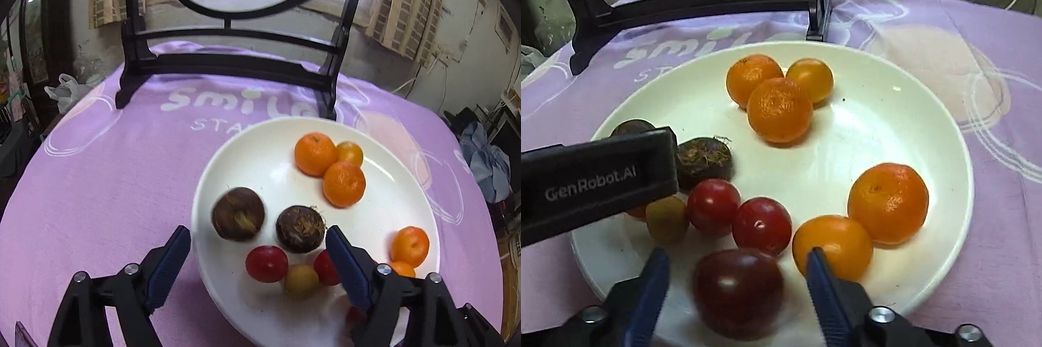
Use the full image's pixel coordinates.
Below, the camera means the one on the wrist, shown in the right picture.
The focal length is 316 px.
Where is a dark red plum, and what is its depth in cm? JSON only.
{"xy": [738, 294], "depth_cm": 11.6}
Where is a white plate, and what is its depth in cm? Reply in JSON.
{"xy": [891, 112], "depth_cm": 21.3}
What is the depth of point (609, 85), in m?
0.33
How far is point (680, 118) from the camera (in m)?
0.26
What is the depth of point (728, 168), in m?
0.20
